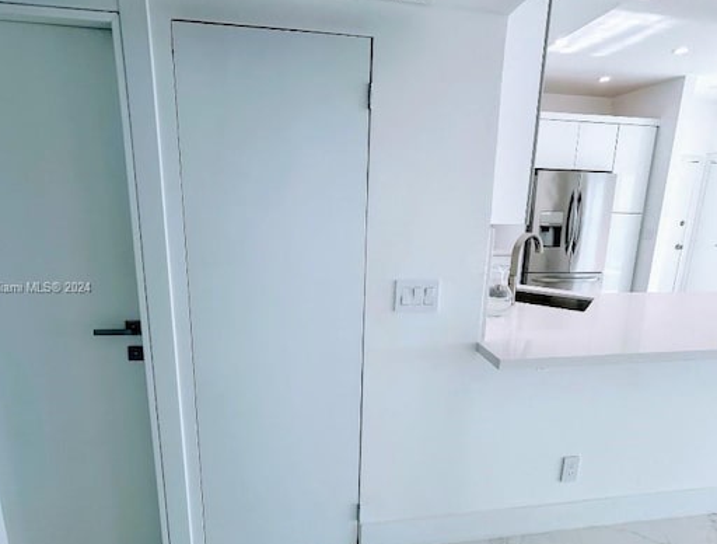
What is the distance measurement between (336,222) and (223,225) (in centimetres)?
37

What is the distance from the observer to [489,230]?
161 cm

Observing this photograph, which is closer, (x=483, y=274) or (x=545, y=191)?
(x=483, y=274)

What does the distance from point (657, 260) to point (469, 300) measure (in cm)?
426

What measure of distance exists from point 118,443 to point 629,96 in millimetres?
5509

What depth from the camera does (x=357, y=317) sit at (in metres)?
1.57

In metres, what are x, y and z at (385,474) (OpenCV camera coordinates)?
(0.11, 0.81, 1.72)

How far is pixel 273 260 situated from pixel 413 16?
901mm

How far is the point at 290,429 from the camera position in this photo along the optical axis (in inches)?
63.4

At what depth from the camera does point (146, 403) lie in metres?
1.56

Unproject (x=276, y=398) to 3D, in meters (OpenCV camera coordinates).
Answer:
(-0.30, 0.46, 1.58)

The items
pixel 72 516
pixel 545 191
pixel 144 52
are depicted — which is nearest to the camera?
pixel 144 52

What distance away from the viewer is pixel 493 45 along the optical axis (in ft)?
4.86

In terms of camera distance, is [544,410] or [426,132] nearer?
[426,132]

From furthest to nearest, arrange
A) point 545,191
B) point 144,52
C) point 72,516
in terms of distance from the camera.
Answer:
point 545,191 → point 72,516 → point 144,52

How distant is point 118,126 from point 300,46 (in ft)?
2.06

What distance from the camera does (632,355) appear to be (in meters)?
1.51

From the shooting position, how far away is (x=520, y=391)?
1.75 m

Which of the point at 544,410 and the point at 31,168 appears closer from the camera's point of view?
the point at 31,168

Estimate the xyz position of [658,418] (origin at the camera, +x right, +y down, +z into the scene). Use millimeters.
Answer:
(1327, 649, 1909)

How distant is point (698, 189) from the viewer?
485 centimetres

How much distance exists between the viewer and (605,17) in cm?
269

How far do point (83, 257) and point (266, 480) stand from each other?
1028mm
